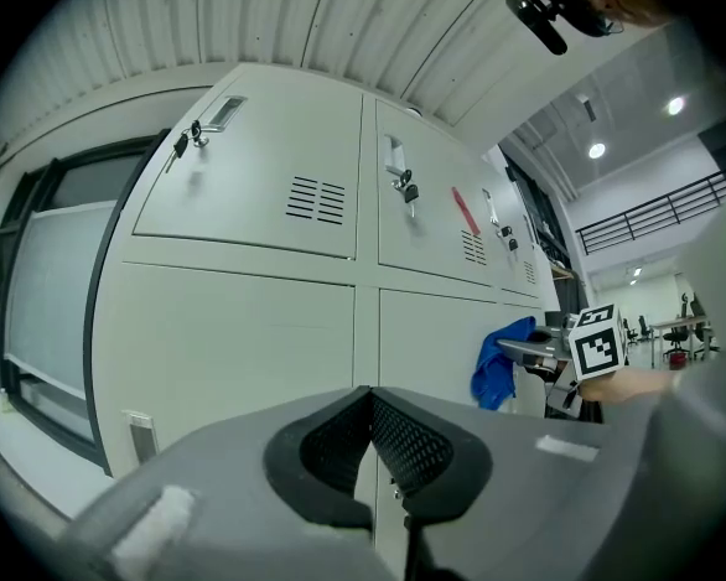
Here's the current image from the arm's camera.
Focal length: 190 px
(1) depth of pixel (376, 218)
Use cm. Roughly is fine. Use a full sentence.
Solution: In camera coordinates, pixel (376, 218) has a depth of 24 centimetres.
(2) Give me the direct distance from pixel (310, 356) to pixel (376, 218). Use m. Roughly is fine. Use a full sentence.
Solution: The actual distance between pixel (310, 356) and pixel (376, 218) is close to 0.18 metres.
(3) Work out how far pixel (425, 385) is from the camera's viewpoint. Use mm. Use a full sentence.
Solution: The camera is separated from pixel (425, 385) by 214 millimetres.
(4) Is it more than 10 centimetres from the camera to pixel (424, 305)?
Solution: Yep.
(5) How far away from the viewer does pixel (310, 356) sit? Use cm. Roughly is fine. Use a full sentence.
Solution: From where the picture was taken, pixel (310, 356) is about 17 centimetres away.
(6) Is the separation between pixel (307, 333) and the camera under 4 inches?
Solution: Nope.
